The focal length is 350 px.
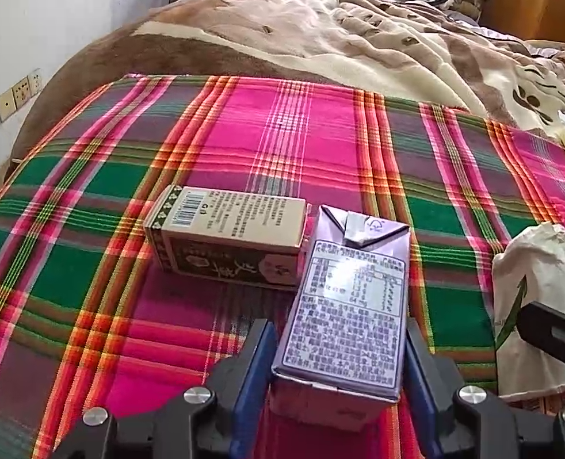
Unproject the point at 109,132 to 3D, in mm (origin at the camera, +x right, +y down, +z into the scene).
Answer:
(-138, -75, 247)

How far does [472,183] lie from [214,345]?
221 millimetres

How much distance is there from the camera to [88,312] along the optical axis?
0.149 metres

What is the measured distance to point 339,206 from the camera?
0.682 ft

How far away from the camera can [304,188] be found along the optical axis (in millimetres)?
217

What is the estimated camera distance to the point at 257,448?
115 millimetres

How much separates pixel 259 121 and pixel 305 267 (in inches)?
7.28

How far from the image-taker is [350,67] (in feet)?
1.736

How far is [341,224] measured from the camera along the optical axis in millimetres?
126

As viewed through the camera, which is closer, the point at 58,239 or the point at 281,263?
the point at 281,263

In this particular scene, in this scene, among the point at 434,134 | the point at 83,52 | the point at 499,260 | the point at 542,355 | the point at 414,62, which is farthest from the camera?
the point at 414,62

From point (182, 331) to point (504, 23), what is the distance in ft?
8.267

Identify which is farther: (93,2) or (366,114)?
(93,2)

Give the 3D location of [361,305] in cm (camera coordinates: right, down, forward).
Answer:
(2.4, 2.3, 10.4)

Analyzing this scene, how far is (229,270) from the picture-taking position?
0.157 meters

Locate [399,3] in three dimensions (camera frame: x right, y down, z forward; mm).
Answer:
(473, -1006, 1264)

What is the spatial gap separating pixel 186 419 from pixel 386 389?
0.177 feet

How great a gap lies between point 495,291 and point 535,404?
0.066 meters

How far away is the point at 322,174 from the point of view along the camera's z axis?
22.9cm

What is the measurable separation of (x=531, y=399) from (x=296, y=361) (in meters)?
0.115

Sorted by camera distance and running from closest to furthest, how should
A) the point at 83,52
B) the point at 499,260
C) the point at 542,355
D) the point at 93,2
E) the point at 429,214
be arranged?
the point at 542,355, the point at 499,260, the point at 429,214, the point at 83,52, the point at 93,2

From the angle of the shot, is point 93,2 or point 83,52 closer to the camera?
point 83,52

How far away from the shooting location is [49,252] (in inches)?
6.67
